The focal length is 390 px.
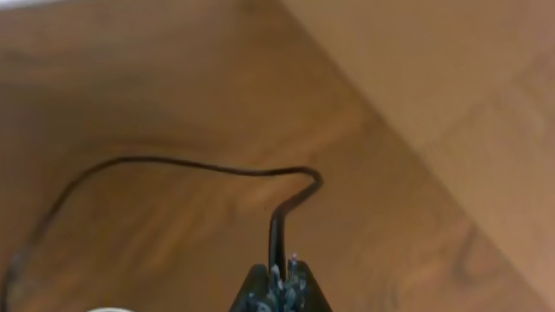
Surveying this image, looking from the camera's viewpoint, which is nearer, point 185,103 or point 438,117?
point 185,103

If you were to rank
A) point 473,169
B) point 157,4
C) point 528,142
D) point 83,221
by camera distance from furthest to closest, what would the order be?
point 157,4, point 473,169, point 528,142, point 83,221

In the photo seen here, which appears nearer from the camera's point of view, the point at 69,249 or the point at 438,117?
the point at 69,249

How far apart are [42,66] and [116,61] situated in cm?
7.7

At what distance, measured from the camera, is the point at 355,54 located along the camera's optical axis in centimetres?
55.5

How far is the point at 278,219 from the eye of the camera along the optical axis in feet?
1.37

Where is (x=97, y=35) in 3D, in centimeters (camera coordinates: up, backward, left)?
(14.5, -46.4, 21.6)

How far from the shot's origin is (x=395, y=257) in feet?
1.45

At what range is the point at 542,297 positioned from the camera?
1.599 ft

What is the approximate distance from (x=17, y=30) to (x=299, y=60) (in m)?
0.35

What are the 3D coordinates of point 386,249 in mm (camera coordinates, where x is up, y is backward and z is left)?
(-107, -444, -126)

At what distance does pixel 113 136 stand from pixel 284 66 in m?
0.25

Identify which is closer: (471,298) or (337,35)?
(471,298)

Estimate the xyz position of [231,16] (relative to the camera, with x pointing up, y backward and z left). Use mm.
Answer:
(202, -565, 67)

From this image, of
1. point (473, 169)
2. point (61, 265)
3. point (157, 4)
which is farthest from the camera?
point (157, 4)

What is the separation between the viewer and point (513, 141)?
1.458ft

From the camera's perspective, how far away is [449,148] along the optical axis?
504 mm

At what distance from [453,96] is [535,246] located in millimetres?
209

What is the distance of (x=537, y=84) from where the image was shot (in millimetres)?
406

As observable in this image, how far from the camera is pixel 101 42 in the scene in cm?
46.0

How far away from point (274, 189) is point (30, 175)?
241mm

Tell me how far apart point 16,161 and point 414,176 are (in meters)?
0.46

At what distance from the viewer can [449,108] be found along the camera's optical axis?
1.590 ft
